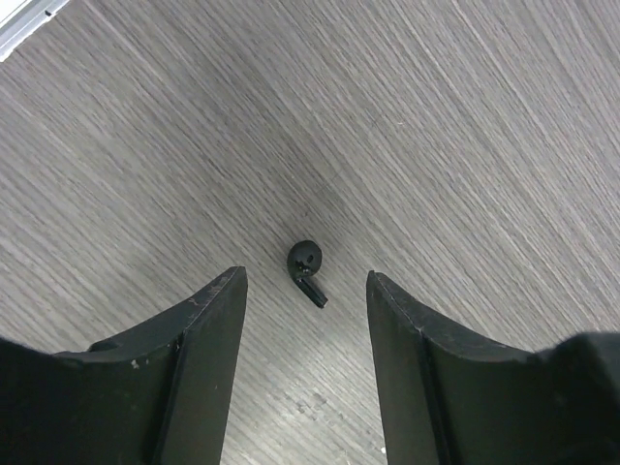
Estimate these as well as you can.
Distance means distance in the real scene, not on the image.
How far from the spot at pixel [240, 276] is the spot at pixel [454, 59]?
13.6 cm
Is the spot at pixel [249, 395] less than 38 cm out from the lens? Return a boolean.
true
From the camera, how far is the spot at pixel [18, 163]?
14.6 cm
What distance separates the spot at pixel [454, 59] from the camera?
17.2 cm
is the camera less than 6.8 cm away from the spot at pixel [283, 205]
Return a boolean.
false
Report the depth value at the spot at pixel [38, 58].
14.2 cm
